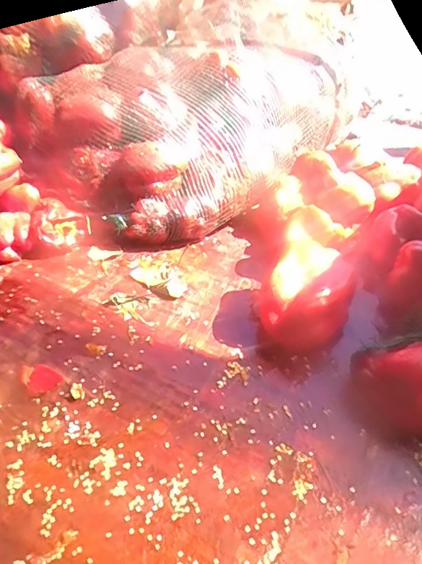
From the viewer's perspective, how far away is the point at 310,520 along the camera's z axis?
0.35 meters

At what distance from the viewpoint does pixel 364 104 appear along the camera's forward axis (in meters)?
1.01

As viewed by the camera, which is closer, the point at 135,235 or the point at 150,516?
the point at 150,516

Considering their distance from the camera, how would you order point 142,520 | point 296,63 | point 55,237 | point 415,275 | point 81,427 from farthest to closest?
point 296,63 → point 55,237 → point 415,275 → point 81,427 → point 142,520

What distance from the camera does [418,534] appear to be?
0.34 m

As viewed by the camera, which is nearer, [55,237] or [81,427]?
[81,427]

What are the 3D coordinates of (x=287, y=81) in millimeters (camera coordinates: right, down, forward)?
(123, -321, 676)

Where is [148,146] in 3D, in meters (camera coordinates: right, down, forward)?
(-0.087, -0.190, 0.587)

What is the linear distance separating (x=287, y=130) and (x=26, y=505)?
62.3 cm

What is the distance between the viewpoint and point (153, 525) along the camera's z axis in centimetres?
34.8

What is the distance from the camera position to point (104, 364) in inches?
18.59

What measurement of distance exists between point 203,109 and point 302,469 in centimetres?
50.4

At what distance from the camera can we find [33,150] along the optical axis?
703 millimetres

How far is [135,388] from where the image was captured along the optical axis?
450 mm

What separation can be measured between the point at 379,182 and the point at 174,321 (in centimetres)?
39.7

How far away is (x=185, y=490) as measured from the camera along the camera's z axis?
1.208ft

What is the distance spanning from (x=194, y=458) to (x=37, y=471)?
0.14 metres

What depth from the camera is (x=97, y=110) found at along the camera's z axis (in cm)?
61.9

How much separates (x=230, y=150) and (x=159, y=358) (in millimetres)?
331

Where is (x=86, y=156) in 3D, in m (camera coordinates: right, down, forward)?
(-0.181, -0.181, 0.609)

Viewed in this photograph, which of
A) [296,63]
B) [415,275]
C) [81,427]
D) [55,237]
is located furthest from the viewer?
[296,63]

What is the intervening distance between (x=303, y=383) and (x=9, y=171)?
53.0 centimetres

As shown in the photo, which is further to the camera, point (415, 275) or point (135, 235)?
point (135, 235)
